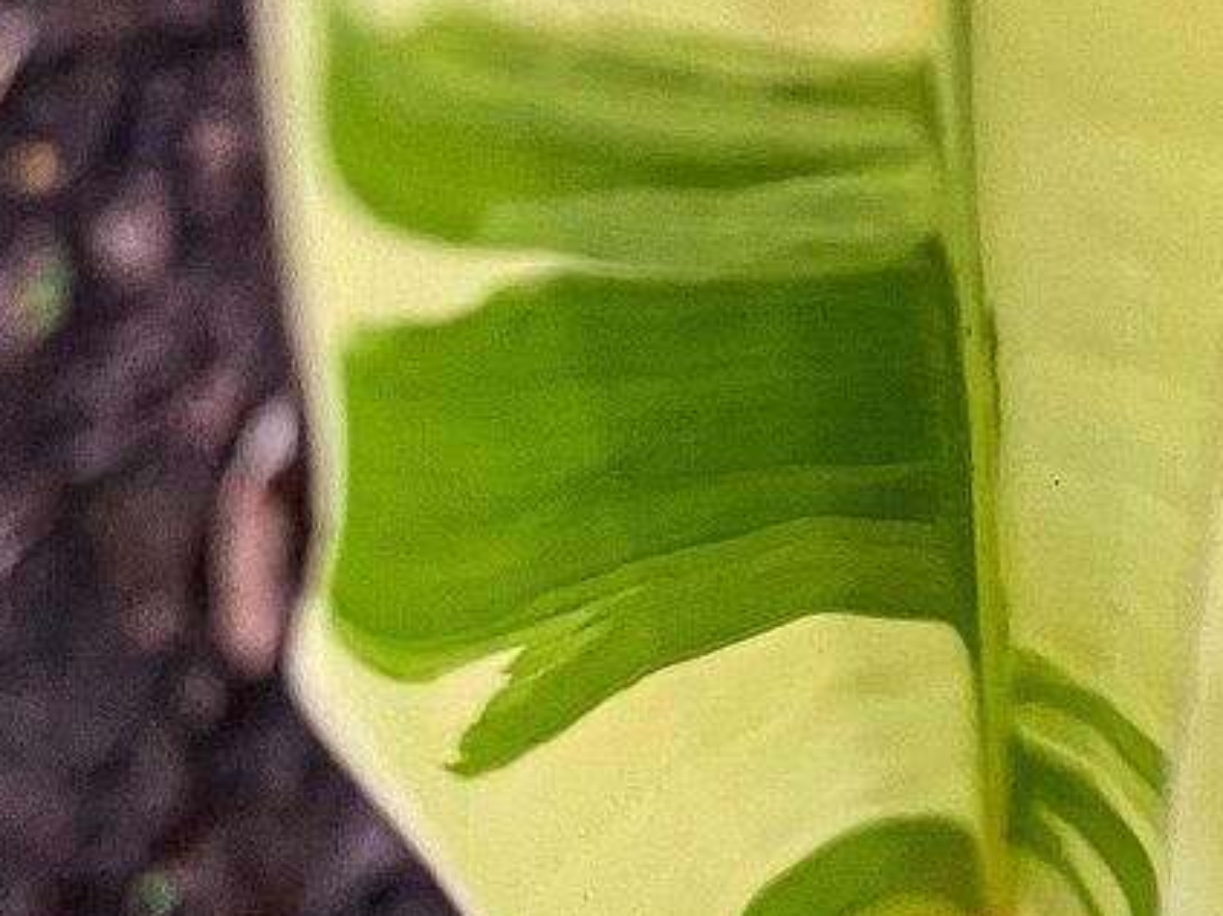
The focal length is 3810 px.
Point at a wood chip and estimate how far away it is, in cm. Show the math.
Pixel: (255, 541)
Opposite edges: (244, 677), (267, 400)
Apparent size = sqrt((267 - 244)^2 + (677 - 400)^2) = 278 px
True size: about 3.2 cm
Distance = focal length * true size / apparent size = 3810 * 3.2 / 278 = 43.9 cm
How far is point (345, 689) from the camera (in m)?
0.216
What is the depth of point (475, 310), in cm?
20.4
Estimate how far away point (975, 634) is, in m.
0.244
